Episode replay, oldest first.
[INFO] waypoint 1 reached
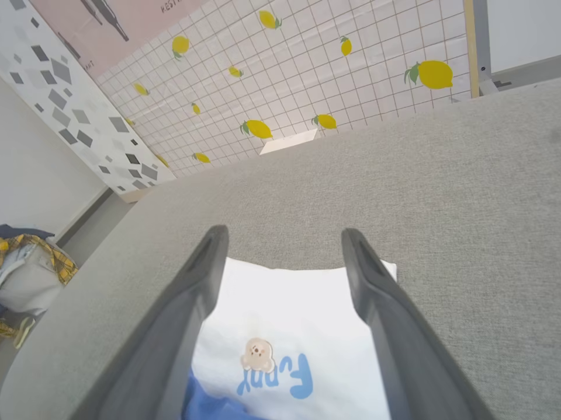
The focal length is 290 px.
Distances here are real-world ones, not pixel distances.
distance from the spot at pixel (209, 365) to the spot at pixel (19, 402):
36.3 cm
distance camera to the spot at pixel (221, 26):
84.1 cm
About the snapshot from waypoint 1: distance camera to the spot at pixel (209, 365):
21.9 cm
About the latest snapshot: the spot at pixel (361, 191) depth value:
31.8 cm
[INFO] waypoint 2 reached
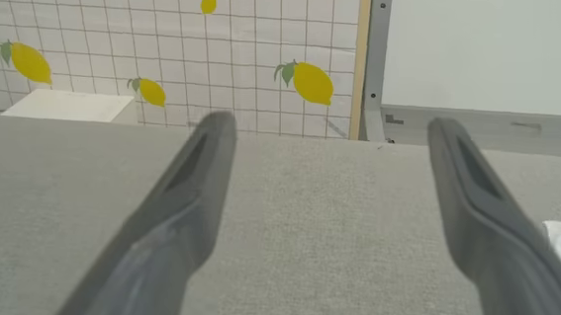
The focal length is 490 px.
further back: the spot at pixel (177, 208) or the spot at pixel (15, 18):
the spot at pixel (15, 18)
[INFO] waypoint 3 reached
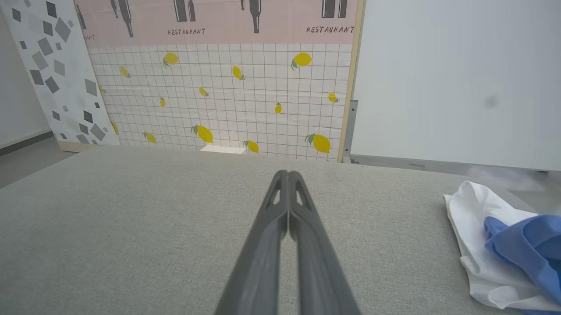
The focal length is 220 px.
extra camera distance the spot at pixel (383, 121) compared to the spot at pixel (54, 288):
78.2 cm
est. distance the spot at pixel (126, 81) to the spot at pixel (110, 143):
43.4 cm
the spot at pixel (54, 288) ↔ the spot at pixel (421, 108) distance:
120.5 cm
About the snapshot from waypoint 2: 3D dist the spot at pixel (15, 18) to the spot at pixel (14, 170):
69.3 cm
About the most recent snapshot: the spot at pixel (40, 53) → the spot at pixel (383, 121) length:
179.7 cm
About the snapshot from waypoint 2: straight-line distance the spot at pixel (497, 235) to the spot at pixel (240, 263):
26.5 cm
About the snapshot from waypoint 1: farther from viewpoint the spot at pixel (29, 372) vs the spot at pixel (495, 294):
the spot at pixel (29, 372)
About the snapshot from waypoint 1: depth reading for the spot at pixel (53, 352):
39.9 cm
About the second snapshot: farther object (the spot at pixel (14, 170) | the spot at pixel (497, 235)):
the spot at pixel (14, 170)
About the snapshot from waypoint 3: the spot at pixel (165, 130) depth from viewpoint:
113.7 cm
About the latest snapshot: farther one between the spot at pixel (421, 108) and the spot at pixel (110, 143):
the spot at pixel (110, 143)
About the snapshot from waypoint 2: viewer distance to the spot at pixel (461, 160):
9.2 cm
